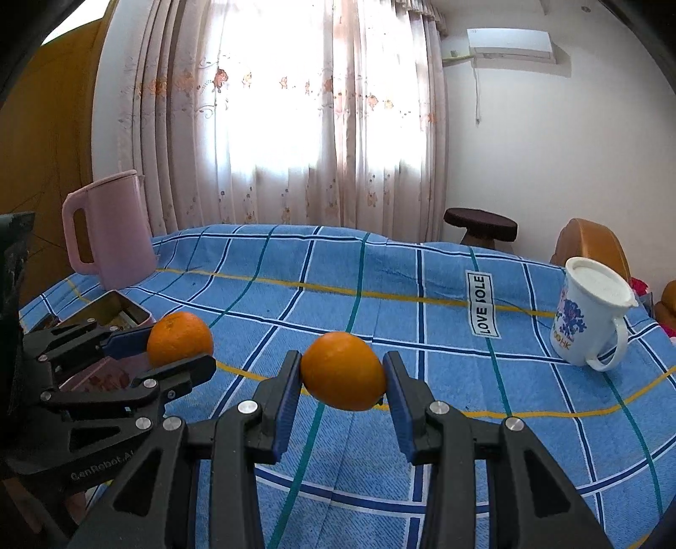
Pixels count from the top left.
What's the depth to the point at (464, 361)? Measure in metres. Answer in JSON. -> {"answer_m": 0.22}
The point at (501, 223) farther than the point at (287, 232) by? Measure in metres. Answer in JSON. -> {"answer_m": 1.21}
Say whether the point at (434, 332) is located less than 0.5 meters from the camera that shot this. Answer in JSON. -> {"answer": true}
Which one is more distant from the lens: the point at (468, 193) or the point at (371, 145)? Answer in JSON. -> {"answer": "point at (468, 193)"}
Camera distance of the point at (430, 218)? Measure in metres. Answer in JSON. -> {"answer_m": 2.15}
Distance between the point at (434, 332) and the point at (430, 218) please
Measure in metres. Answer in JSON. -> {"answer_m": 2.13}
